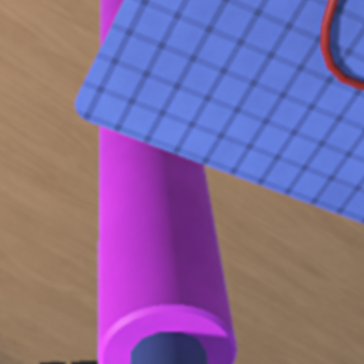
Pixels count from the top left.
viewer distance to point x=131, y=31: 40 cm.
viewer distance to point x=170, y=75: 42 cm.
viewer distance to point x=89, y=155: 157 cm.
viewer distance to point x=84, y=49: 144 cm.
